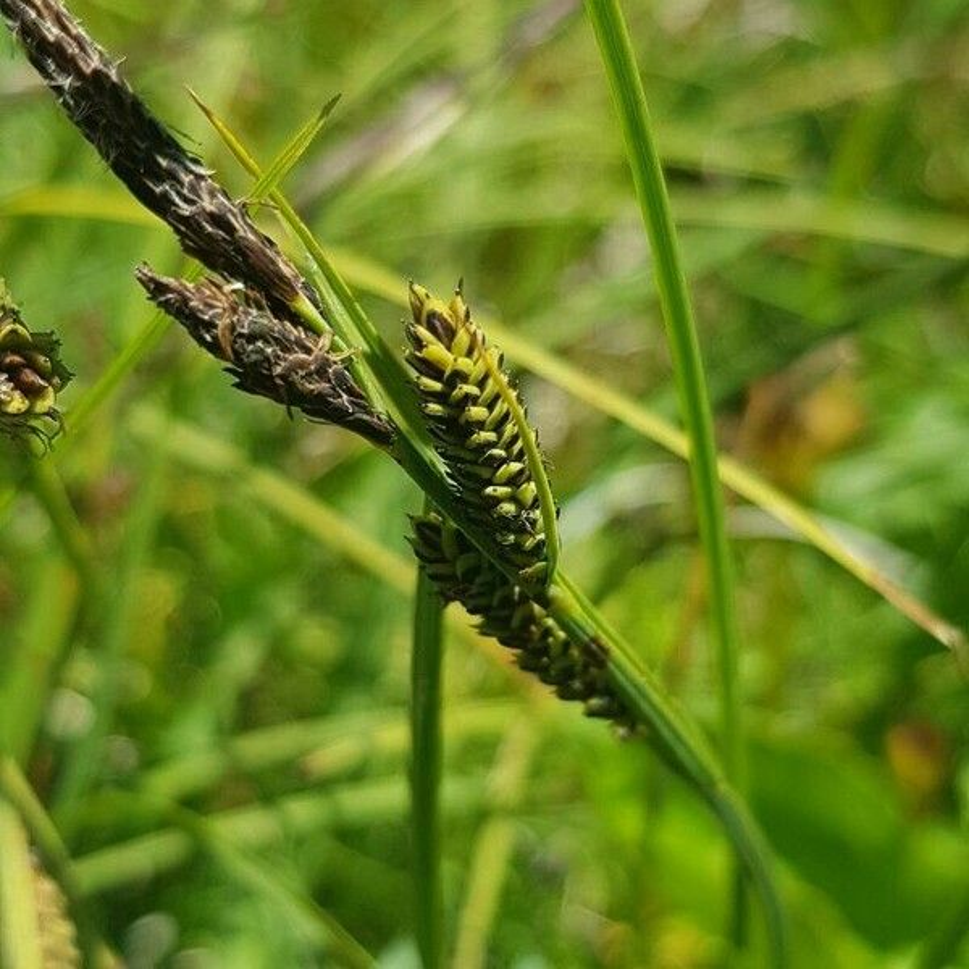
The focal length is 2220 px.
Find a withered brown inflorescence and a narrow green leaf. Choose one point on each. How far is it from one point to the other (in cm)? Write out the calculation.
Withered brown inflorescence: pixel (268, 351), depth ≈ 11.4 cm
Narrow green leaf: pixel (289, 152), depth ≈ 13.1 cm
Difference across the image ≈ 1.3 cm
Depth difference = 13.1 - 11.4 = 1.7 cm
Distance = √(difference across the image² + depth difference²) = √(1.3² + 1.7²) = 2.1 cm
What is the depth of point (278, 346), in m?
0.115
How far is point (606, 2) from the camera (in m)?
0.123
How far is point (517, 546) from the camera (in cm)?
12.0
